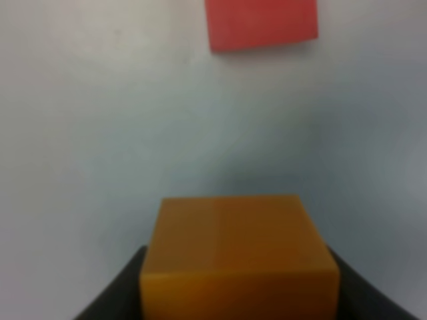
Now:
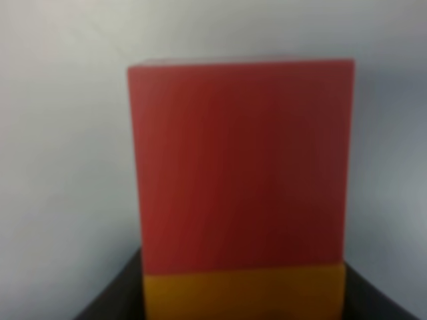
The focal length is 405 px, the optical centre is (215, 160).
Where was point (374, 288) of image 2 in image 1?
on the gripper
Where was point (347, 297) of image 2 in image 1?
on the gripper
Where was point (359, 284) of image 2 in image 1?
on the gripper
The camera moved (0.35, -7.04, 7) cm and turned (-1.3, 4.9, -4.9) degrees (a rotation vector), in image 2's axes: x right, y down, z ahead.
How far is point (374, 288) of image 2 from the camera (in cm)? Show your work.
In image 1: it moves with the camera, so can't triangulate
Depth by eye ≈ 10.3 cm
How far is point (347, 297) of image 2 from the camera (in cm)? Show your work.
In image 1: it moves with the camera, so can't triangulate
Depth by eye ≈ 11.2 cm
